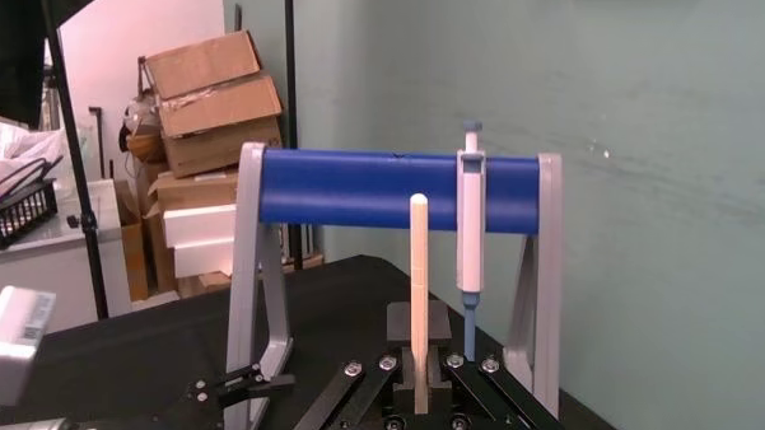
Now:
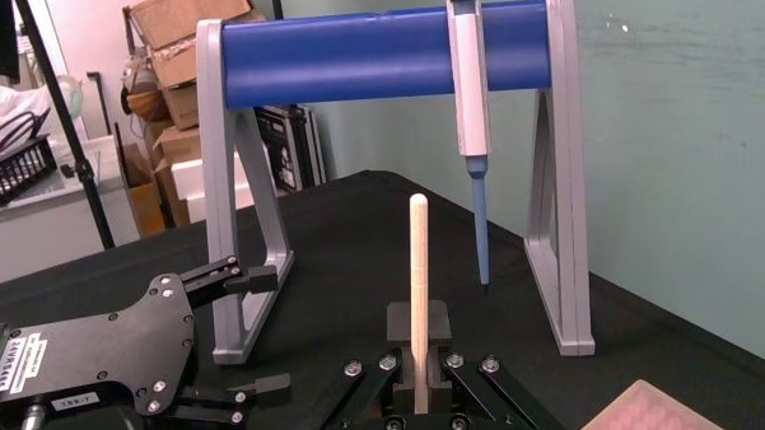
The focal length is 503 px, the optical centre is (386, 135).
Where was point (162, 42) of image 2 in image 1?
[171, 93]
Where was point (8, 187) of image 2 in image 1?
[10, 229]
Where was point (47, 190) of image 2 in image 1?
[46, 234]
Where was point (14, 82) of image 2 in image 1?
[33, 128]
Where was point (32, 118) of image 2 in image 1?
[43, 164]
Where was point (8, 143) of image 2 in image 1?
[18, 187]
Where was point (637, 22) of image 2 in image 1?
[617, 150]
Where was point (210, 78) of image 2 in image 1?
[249, 195]
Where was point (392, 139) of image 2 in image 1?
hidden
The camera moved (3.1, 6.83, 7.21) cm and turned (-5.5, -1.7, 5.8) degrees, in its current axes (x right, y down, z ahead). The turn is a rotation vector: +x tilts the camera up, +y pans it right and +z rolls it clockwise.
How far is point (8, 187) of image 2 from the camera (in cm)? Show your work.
Same point in image 1: (10, 229)
Lens distortion: small
Without the rotation = (10, 229) rotated by (5.5, 1.7, -5.8) degrees = (47, 214)
Disparity in x = 47 - 8 = 39 px
Pixels from centre = 47 - 386 = -339 px
Depth = (focal length · move right - pixels from centre · move ahead) / disparity = (503 · 3.1 - (-339) · 7.21) / 39 = (1559.3 - (-2444.19)) / 39 = 4003.49 / 39 = 102.7 cm
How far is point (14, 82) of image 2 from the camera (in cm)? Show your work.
Same point in image 1: (33, 128)
Lens distortion: small
Without the rotation = (33, 128) rotated by (5.5, 1.7, -5.8) degrees = (53, 115)
Disparity in x = 53 - 14 = 39 px
Pixels from centre = 53 - 386 = -333 px
Depth = (focal length · move right - pixels from centre · move ahead) / disparity = (503 · 3.1 - (-333) · 7.21) / 39 = (1559.3 - (-2400.93)) / 39 = 3960.23 / 39 = 101.5 cm
